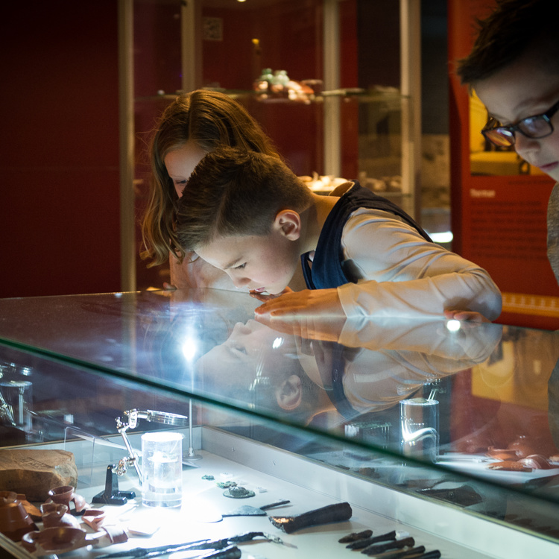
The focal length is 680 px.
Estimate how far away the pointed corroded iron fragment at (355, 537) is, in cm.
97.0
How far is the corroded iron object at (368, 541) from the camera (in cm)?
95.2
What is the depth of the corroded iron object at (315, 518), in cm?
103.5
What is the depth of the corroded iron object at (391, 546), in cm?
93.2
